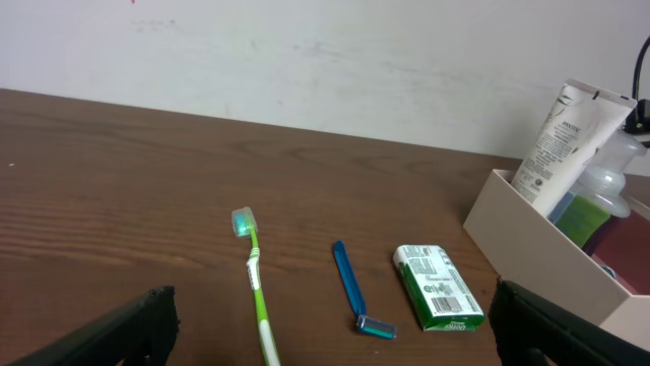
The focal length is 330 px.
For a person standing opposite the camera and facing it, which side of the green toothbrush at [245, 225] is the tube at [590, 111] on from their point of view, right or left?
Left.
A horizontal scan of the image sees the blue razor at [371, 326] before the tube at [590, 111]. At which edge, left or right, does the scan finish?
Right.
Swiping the green toothbrush at [245, 225] toward the gripper: right or left, from the camera's view?
Right.
